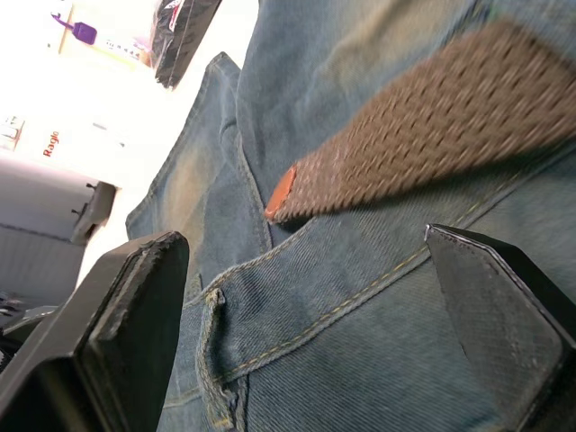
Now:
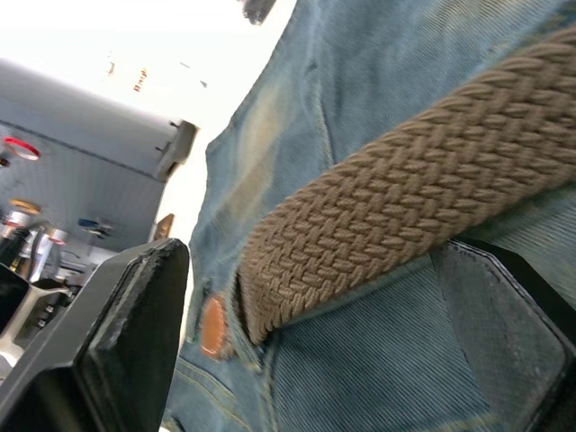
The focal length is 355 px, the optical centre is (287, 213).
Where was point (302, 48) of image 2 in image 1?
[215, 115]
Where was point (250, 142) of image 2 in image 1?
[172, 203]
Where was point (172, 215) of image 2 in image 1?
hidden
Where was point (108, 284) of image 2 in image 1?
on the gripper
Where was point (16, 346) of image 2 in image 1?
out of view
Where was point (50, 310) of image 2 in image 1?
out of view
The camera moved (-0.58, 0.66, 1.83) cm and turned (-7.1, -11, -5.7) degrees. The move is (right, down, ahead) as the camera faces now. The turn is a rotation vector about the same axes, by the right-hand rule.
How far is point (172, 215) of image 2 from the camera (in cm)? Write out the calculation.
Same point in image 1: hidden, so can't triangulate
Estimated depth ≈ 68.0 cm
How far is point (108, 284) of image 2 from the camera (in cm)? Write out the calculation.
Same point in image 1: it moves with the camera, so can't triangulate
Estimated depth ≈ 6.6 cm
